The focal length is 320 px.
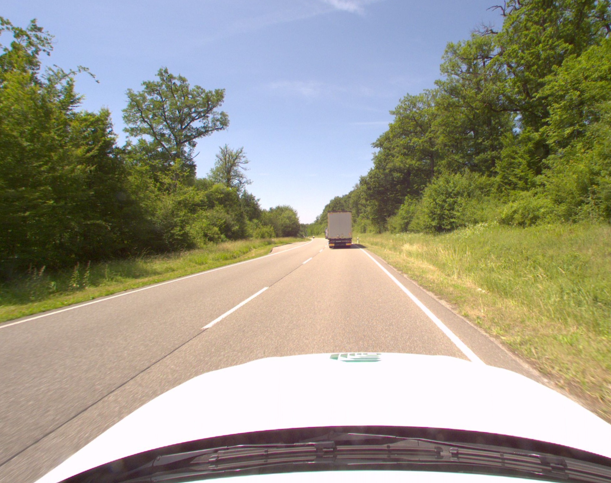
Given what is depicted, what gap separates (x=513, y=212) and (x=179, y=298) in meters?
16.9

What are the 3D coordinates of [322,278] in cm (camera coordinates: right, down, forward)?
(65, 125, 1095)

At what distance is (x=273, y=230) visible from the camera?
79.4 m

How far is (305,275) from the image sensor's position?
39.6 feet

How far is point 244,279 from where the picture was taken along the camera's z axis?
11679 mm

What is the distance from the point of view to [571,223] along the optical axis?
11.5 metres

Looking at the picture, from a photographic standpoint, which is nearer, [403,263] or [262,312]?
[262,312]

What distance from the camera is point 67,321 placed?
22.2 feet

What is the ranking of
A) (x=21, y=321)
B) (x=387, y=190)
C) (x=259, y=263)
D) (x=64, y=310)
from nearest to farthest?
(x=21, y=321) → (x=64, y=310) → (x=259, y=263) → (x=387, y=190)

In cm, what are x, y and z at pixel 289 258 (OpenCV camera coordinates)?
(-91, 110, 2123)

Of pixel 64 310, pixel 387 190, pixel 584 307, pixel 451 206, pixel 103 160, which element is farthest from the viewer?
pixel 387 190

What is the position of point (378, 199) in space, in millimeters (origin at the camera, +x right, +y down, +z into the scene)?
(16749, -9394, 69370)

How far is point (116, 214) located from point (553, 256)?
22.7 metres

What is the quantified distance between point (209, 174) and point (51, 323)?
7960 centimetres

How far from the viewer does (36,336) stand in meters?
5.86

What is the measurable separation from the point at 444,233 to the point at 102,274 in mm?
21503

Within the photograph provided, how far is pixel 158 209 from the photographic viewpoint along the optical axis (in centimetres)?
2817

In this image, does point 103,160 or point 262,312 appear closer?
point 262,312

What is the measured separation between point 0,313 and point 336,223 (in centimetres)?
2654

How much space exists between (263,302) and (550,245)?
1016 centimetres

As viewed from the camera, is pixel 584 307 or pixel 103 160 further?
pixel 103 160

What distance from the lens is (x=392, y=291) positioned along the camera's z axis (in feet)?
26.6

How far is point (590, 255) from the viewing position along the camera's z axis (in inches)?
311
